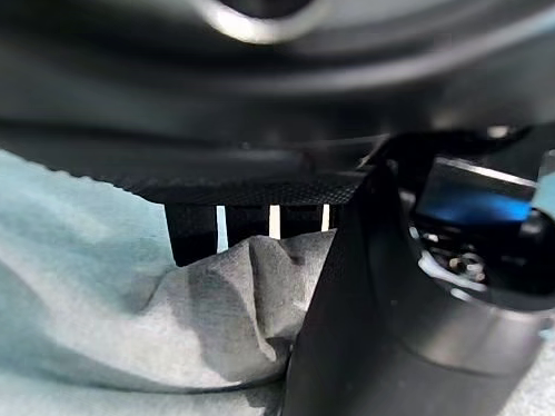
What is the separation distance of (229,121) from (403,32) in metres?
0.029

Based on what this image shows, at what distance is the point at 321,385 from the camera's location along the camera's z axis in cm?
7.6

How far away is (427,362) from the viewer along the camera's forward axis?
0.055 meters

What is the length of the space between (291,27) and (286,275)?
0.194 feet

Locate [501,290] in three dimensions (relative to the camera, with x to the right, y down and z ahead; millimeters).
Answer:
(36, 13, 52)

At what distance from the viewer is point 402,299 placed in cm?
5.6

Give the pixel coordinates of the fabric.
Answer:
(241,297)

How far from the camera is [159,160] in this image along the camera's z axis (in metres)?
0.067

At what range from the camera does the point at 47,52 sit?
2.00 inches

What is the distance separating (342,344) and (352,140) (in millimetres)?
43

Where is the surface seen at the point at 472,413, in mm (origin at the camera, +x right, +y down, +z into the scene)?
(36, 38, 58)

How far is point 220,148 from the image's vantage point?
0.064 meters

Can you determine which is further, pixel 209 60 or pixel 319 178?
pixel 319 178

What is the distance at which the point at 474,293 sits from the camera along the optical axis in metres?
0.051

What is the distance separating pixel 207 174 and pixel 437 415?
6.5 centimetres

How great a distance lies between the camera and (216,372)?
3.19 inches

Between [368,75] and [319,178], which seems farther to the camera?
[319,178]
